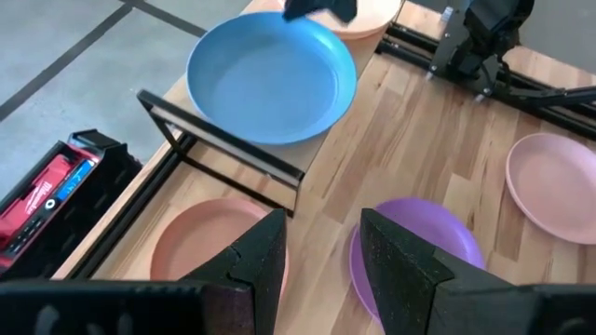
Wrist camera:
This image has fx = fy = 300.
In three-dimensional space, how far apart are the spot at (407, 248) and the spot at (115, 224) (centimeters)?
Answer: The distance separating the spot at (407, 248) and the spot at (115, 224) is roughly 45.7 cm.
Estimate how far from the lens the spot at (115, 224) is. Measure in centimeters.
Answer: The depth of the spot at (115, 224) is 42.4 cm.
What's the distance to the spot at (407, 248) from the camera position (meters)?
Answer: In camera coordinates, the spot at (407, 248) has a depth of 0.074 m.
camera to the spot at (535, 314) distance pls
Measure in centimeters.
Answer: The range from the camera to the spot at (535, 314) is 3.8 cm.
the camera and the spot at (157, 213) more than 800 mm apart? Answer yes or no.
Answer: no
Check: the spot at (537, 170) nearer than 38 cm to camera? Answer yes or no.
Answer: no
